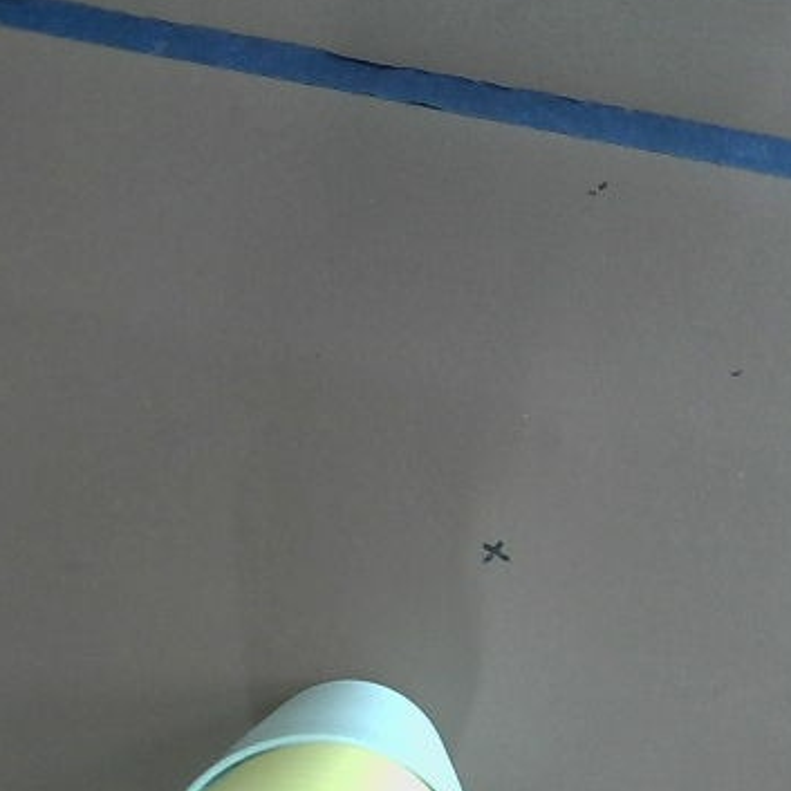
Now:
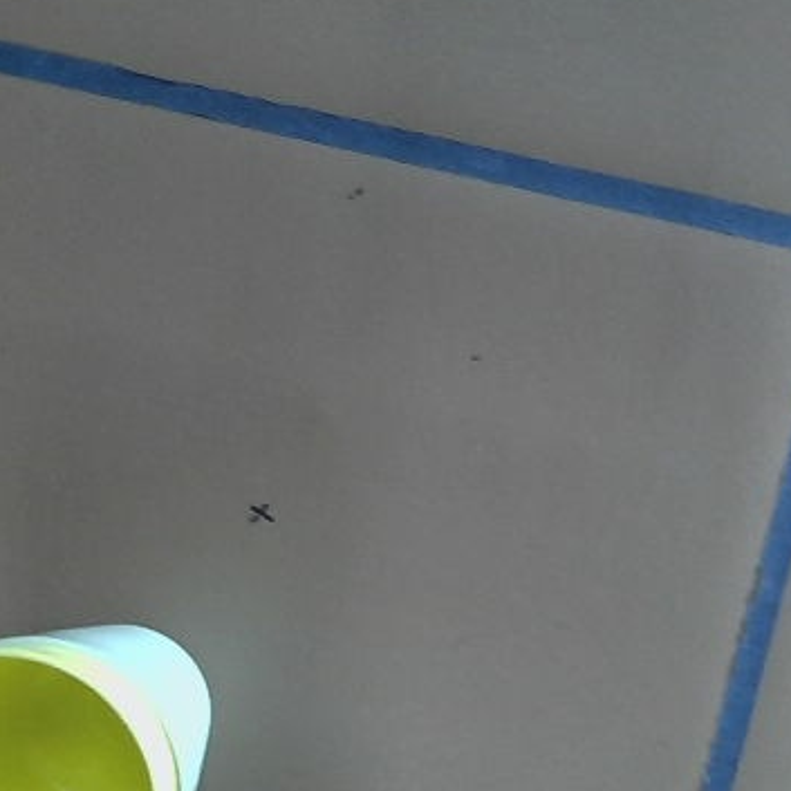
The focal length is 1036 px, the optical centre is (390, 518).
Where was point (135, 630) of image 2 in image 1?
[370, 691]
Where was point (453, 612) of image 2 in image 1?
[710, 658]
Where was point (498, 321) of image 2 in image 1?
[763, 330]
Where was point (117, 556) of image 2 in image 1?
[333, 603]
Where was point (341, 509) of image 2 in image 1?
[584, 546]
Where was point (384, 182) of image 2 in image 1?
[631, 175]
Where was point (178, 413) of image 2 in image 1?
[399, 443]
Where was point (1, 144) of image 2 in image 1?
[194, 145]
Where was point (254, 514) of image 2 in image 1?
[487, 553]
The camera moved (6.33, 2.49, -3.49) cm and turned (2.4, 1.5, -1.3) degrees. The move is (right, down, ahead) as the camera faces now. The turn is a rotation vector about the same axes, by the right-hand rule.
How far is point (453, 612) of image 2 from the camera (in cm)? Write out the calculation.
Same point in image 1: (710, 658)
Lens distortion: small
Corrected for the turn = (710, 658) rotated by (-2.4, -1.5, 1.3) degrees = (679, 708)
Shift in x = 679 - 453 = 226 px
Pixels from centre = 679 - 390 = 289 px
Depth = (focal length * move right - pixels from centre * move ahead) / shift = (1036 * 6.33 - 289 * (-3.49)) / 226 = (6557.88 - (-1008.61)) / 226 = 7566.49 / 226 = 33.5 cm
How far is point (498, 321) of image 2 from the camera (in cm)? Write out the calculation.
Same point in image 1: (763, 330)
Lens distortion: small
Corrected for the turn = (763, 330) rotated by (-2.4, -1.5, 1.3) degrees = (734, 384)
Shift in x = 734 - 498 = 236 px
Pixels from centre = 734 - 390 = 344 px
Depth = (focal length * move right - pixels from centre * move ahead) / shift = (1036 * 6.33 - 344 * (-3.49)) / 236 = (6557.88 - (-1200.56)) / 236 = 7758.44 / 236 = 32.9 cm
